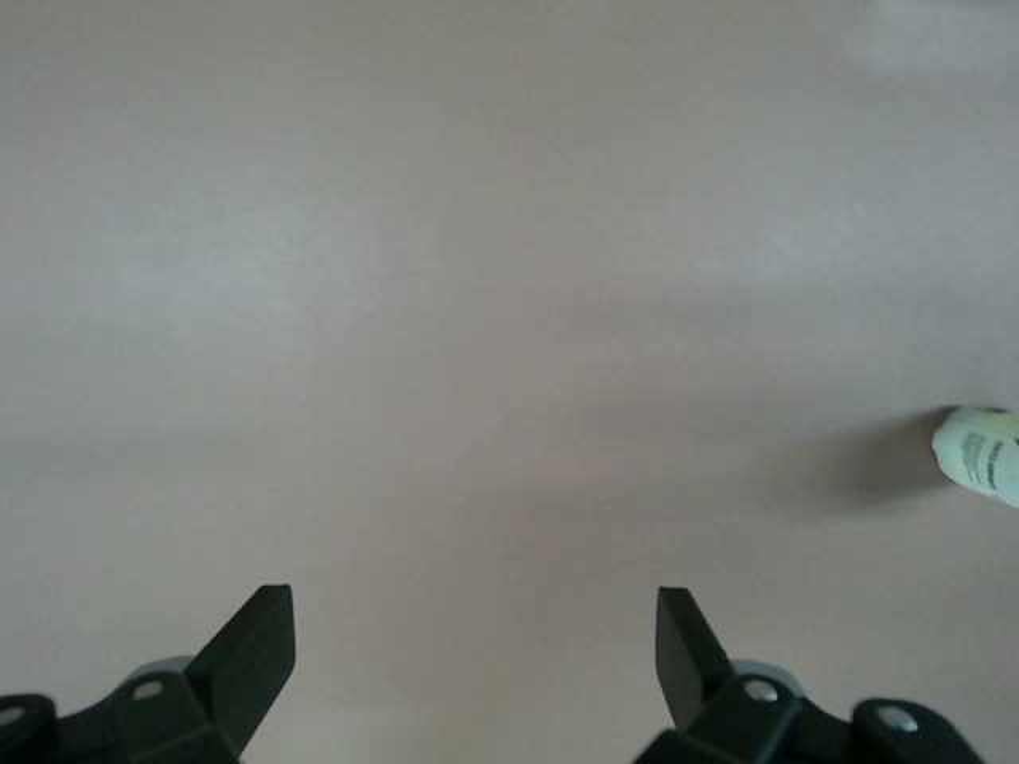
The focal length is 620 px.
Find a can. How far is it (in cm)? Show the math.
Position in the image: (979, 454)
Edge pixels: (975, 408), (975, 491)
Apparent span = 491 - 408 = 83 px
Real span: about 7.0 cm
Distance from the camera = focal length * real span / apparent span = 620 * 7.0 / 83 = 52.3 cm
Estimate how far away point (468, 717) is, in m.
0.577
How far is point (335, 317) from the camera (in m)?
0.510
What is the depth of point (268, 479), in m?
0.531
